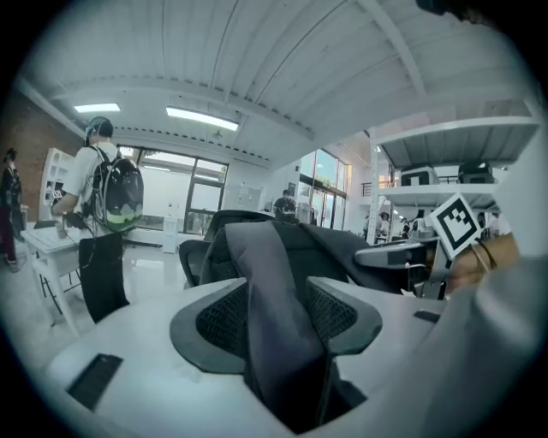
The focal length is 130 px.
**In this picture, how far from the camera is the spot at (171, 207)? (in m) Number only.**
2.823

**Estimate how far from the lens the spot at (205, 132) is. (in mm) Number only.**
2602

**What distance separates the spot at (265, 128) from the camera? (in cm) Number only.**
240.6

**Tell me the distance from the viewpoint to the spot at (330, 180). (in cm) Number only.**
591.8

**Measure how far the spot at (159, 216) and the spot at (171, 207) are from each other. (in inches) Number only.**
27.4

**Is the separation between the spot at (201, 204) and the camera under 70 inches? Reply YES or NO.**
NO.

